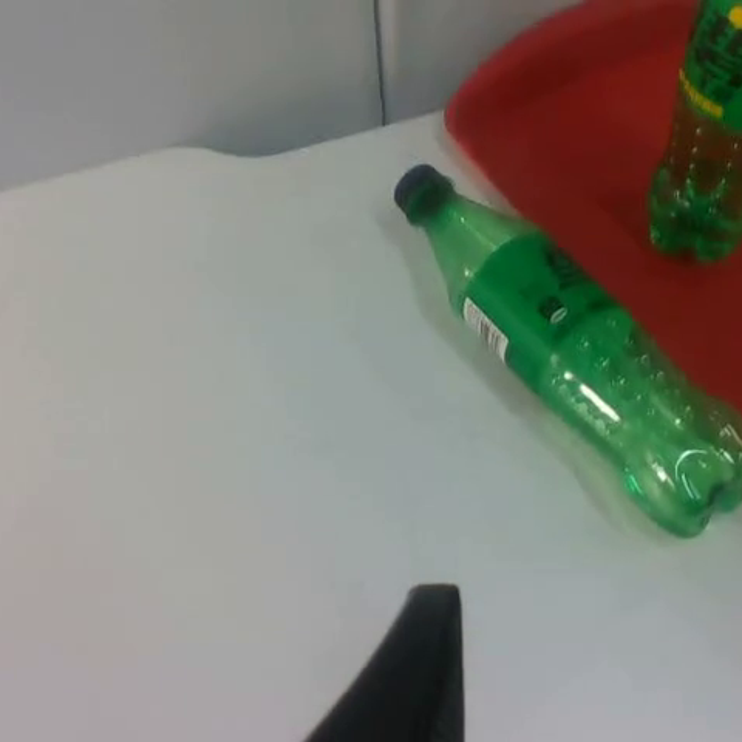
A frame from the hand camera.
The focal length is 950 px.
If the bottle seen at (685, 456) were pushed sideways toward the image's nearest edge, would it go left or right?
Answer:
right
In a Cartesian frame with y pointing up over the image, would subtracting the y of the bottle seen at (685, 456) from the y of the black cap seen at (424, 186) give a negative or positive number?
Answer:
positive
Would moving the black cap seen at (424, 186) leftward in the camera view bring it horizontally closer to the bottle seen at (685, 456)?
Answer:
no
